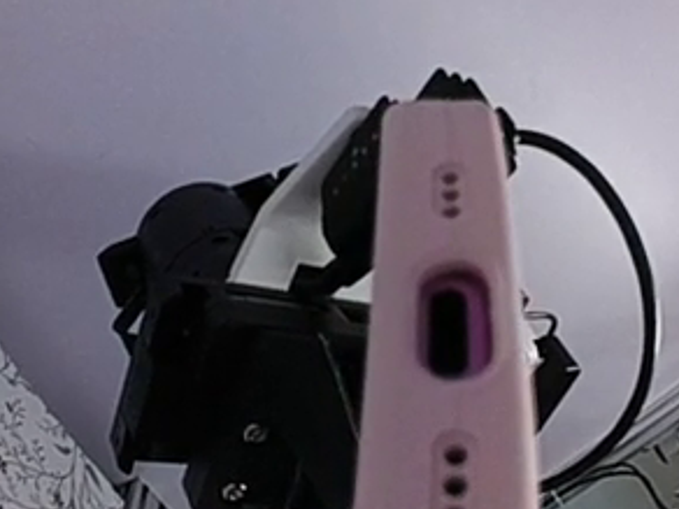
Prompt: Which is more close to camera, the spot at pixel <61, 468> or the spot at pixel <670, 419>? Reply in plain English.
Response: Looks like the spot at pixel <61, 468>.

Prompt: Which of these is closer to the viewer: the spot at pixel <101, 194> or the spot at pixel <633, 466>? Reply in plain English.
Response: The spot at pixel <101, 194> sits closer.

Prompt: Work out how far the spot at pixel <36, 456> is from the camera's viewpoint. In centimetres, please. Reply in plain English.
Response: That's 68.5 centimetres.

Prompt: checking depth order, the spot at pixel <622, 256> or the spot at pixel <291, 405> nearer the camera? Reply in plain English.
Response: The spot at pixel <291, 405> is closer to the camera.

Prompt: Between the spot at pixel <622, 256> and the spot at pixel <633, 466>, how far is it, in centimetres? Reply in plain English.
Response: roughly 26.5 centimetres

